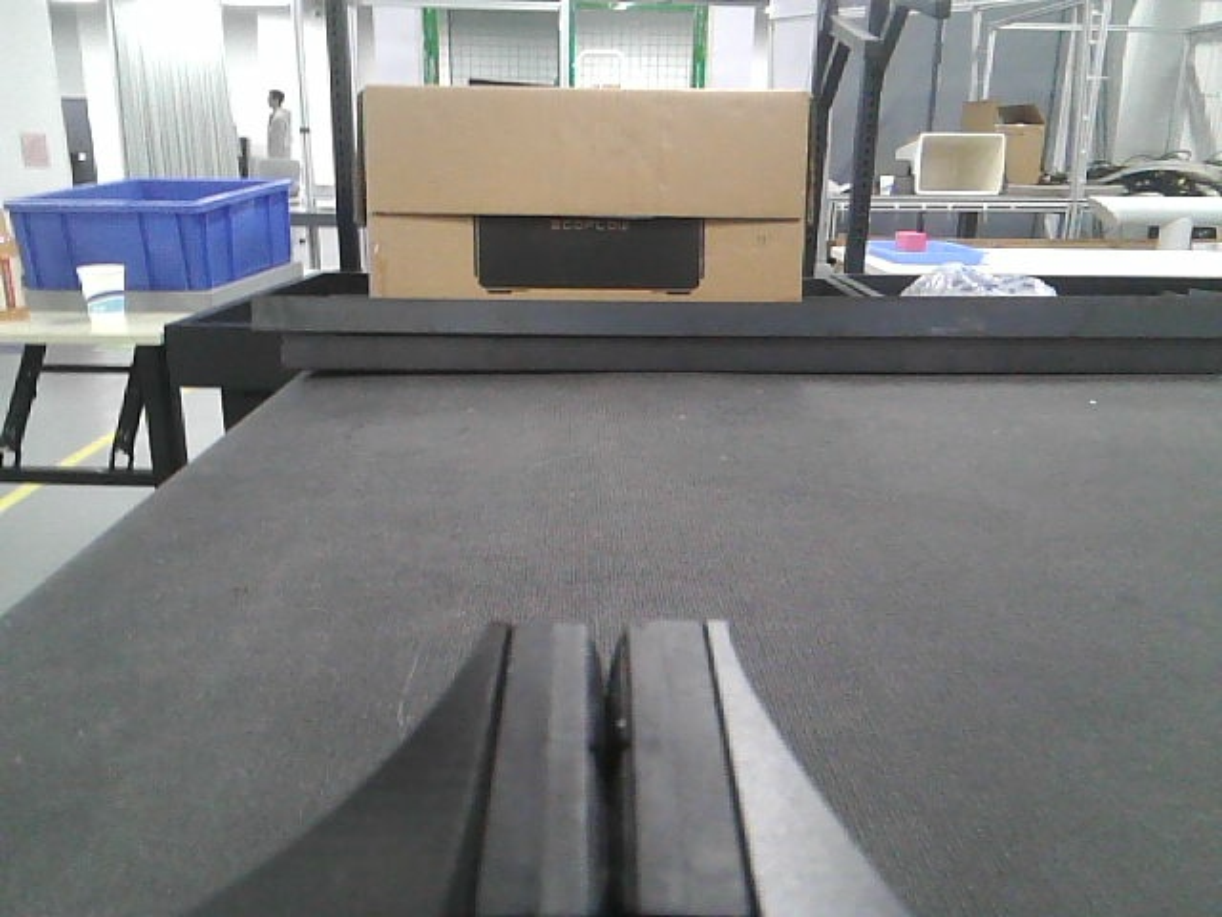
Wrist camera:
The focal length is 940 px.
Tell me if the large cardboard box at (503,190) is wider than 10 cm. Reply YES or NO. -> YES
How long is the large cardboard box at (503,190), as best you can tell? -> 43 cm
Which one is more in the foreground, the large cardboard box at (503,190) or the paper cup at (100,277)? -> the large cardboard box
